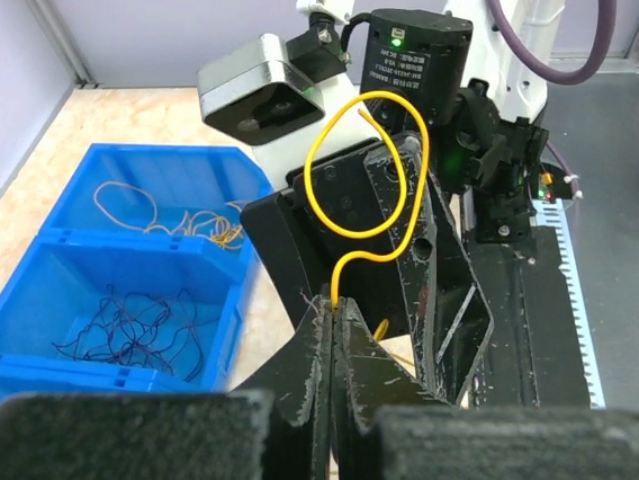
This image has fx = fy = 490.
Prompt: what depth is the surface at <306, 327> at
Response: The surface at <306, 327> sits about 114 millimetres away.

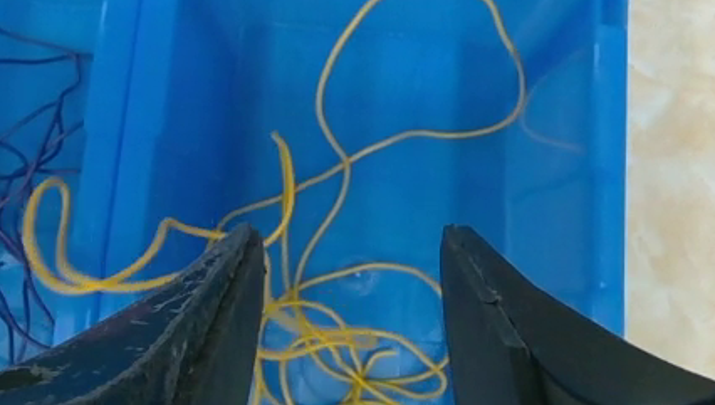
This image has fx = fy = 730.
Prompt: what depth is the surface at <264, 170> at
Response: The surface at <264, 170> sits about 324 millimetres away.

